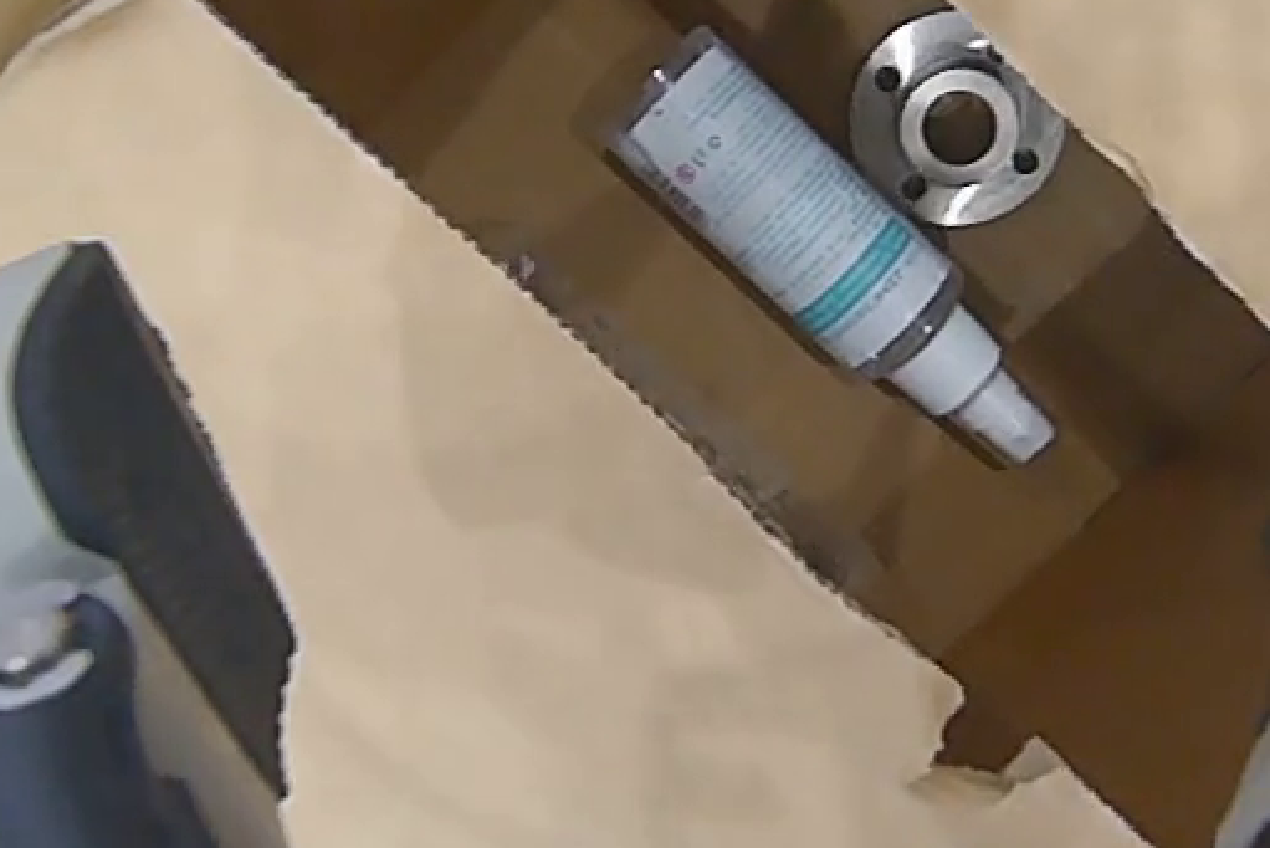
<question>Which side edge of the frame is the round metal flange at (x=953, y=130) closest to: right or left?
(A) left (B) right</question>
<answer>B</answer>
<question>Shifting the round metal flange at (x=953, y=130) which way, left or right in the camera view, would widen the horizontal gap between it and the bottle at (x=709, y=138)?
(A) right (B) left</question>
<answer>A</answer>
